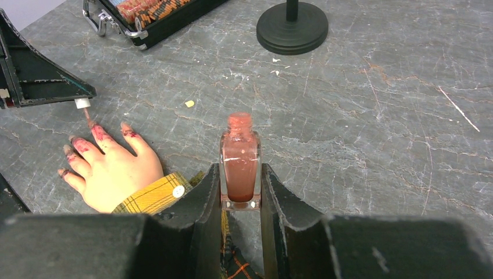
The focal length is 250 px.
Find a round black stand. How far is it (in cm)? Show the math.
Pixel: (293, 22)
Edge pixels: (256, 27), (328, 27)
Apparent size = 328 - 256 = 72 px
True size ~ 10.7 cm
Depth = focal length * true size / apparent size = 250 * 10.7 / 72 = 37.2 cm
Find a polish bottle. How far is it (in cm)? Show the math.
Pixel: (240, 168)
Edge pixels: (240, 112), (240, 210)
Apparent size = 210 - 112 = 98 px
True size ~ 4.8 cm
Depth = focal length * true size / apparent size = 250 * 4.8 / 98 = 12.2 cm
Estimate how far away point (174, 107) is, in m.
0.350
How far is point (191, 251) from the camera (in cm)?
5.5
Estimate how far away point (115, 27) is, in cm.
44.6
